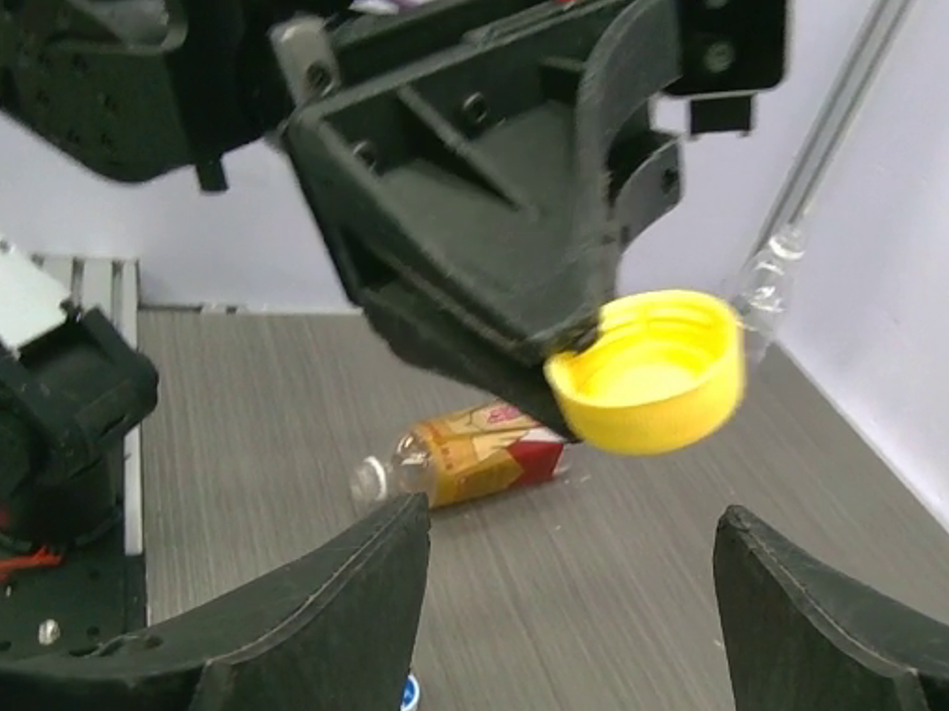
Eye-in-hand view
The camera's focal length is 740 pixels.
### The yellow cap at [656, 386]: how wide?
Approximately 3.0 centimeters.

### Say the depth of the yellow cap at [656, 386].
Approximately 11.6 centimeters.

